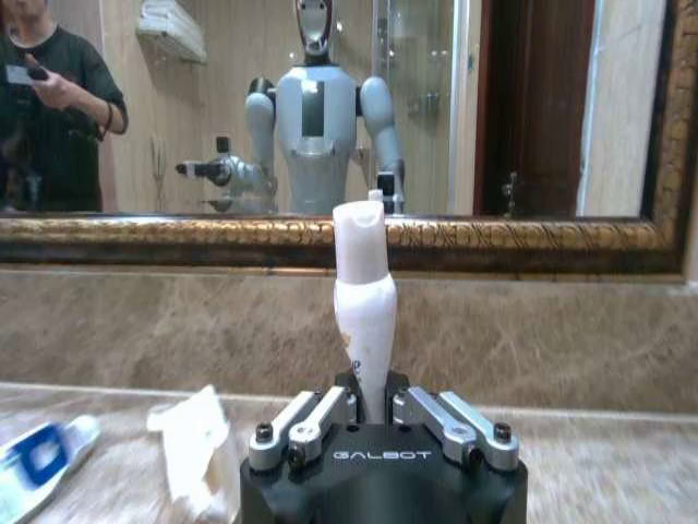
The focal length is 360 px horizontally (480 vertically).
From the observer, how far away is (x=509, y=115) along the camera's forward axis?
134.9cm

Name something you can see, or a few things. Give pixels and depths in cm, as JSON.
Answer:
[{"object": "tube", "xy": [363, 297], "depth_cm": 19.3}]

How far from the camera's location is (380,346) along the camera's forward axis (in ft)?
0.642

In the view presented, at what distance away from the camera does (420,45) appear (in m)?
2.507

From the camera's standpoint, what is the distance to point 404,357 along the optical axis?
1.433 ft

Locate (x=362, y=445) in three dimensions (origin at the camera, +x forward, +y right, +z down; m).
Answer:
(0.130, 0.004, 0.049)

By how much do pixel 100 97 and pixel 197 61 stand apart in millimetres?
1219

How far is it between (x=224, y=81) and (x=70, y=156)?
4.665 feet

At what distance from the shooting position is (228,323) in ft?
1.507

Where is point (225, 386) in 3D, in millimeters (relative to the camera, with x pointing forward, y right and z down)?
(468, -167, 117)

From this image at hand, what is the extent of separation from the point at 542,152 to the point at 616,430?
0.855 meters

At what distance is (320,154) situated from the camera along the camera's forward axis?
115.3 cm

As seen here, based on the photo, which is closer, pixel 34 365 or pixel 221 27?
pixel 34 365

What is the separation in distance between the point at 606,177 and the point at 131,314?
2.763 feet

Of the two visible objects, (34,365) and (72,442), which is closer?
(72,442)

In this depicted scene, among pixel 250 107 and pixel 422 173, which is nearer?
pixel 250 107

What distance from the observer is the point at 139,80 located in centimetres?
208.6

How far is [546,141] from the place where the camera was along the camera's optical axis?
1058 millimetres
